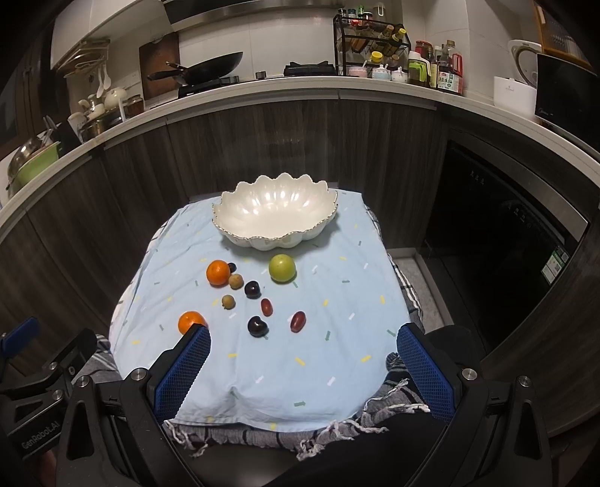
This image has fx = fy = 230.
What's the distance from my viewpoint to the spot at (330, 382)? 27.3cm from the camera.
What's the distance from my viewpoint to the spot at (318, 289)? 39.4cm from the camera.
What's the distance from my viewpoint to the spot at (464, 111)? 49.0cm from the camera.
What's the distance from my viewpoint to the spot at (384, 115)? 62.7cm from the camera.
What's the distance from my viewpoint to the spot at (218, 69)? 66.0cm from the camera.
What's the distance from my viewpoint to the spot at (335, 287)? 39.4cm from the camera.
